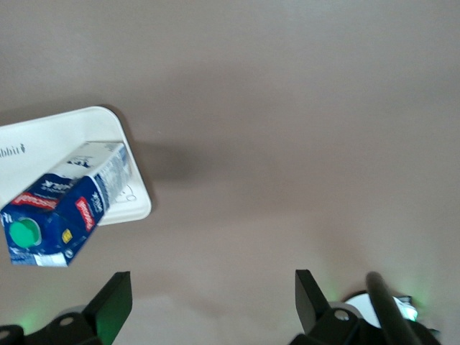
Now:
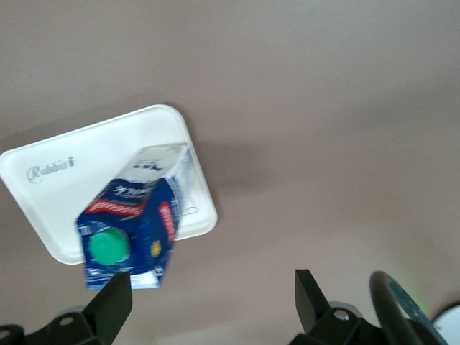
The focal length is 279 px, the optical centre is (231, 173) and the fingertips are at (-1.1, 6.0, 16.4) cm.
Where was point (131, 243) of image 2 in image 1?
[42, 232]
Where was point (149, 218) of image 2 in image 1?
[62, 212]
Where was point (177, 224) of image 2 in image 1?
[100, 214]
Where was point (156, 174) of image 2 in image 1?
[83, 171]
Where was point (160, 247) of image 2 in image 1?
[71, 235]
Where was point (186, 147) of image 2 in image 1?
[122, 145]
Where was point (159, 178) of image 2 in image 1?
[83, 176]
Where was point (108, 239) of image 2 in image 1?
[23, 228]
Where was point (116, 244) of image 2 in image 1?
[28, 232]
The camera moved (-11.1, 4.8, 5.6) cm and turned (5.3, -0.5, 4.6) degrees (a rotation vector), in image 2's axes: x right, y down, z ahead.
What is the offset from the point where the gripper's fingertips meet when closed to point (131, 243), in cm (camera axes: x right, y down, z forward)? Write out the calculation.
Match in image 1: (42, 232)
Lens distortion: small
Without the rotation = (42, 232) rotated by (-5.3, 0.5, -4.6) degrees = (47, 274)
Parallax in x = 47 - 131 = -84 px
Pixels from centre = 47 - 231 = -184 px
Depth = (focal length · move right - pixels from centre · move ahead) / parallax = (279 · (-11.1) - (-184) · 5.6) / (-84) = (-3096.9 - (-1030.4)) / (-84) = -2066.5 / (-84) = 24.6 cm
Right of the camera = (x - centre x) · depth / focal length = (131 - 231) · 24.6 / 279 = -8.8 cm
Down from the camera = (y - centre y) · depth / focal length = (243 - 173) · 24.6 / 279 = 6.2 cm
Offset = (right, down, depth) - fingertips = (-8.8, 6.2, 24.6) - (-1.1, 6.0, 16.4) = (-7.7, 0.2, 8.2) cm
Would the fingertips close on that exact spot? no
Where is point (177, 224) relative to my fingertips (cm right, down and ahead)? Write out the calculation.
Match in image 1: (100, 214)
Lens distortion: small
Without the rotation = (100, 214) rotated by (-5.3, 0.5, -4.6) degrees = (105, 251)
Parallax in x = 105 - 177 = -72 px
Pixels from centre = 105 - 231 = -126 px
Depth = (focal length · move right - pixels from centre · move ahead) / parallax = (279 · (-11.1) - (-126) · 5.6) / (-72) = (-3096.9 - (-705.6)) / (-72) = -2391.3 / (-72) = 33.2 cm
Right of the camera = (x - centre x) · depth / focal length = (177 - 231) · 33.2 / 279 = -6.4 cm
Down from the camera = (y - centre y) · depth / focal length = (224 - 173) · 33.2 / 279 = 6.1 cm
Offset = (right, down, depth) - fingertips = (-6.4, 6.1, 33.2) - (-1.1, 6.0, 16.4) = (-5.3, 0.1, 16.8) cm
Would the fingertips close on that exact spot? no
